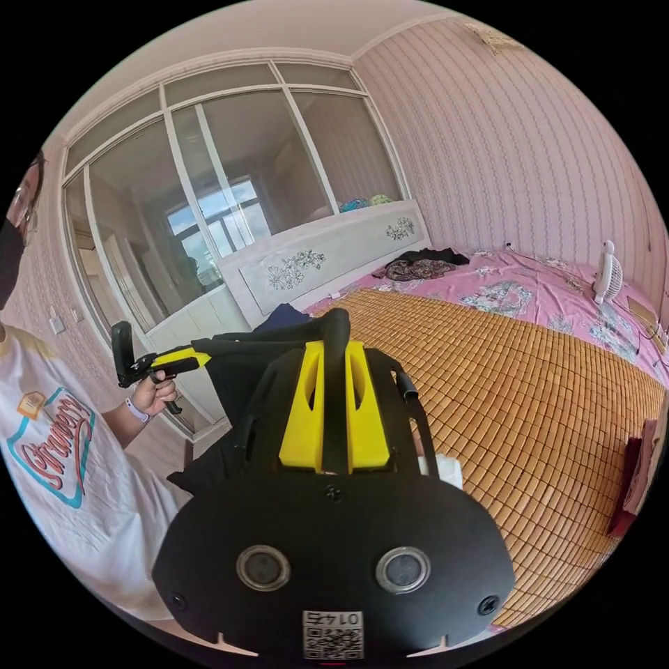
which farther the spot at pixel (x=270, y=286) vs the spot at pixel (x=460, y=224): The spot at pixel (x=460, y=224)
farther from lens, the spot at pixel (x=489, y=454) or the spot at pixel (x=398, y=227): The spot at pixel (x=398, y=227)
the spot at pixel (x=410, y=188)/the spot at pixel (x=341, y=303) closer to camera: The spot at pixel (x=341, y=303)
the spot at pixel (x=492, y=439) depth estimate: 34 cm
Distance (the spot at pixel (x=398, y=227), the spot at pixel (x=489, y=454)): 181 cm
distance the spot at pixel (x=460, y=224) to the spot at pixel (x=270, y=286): 180 cm
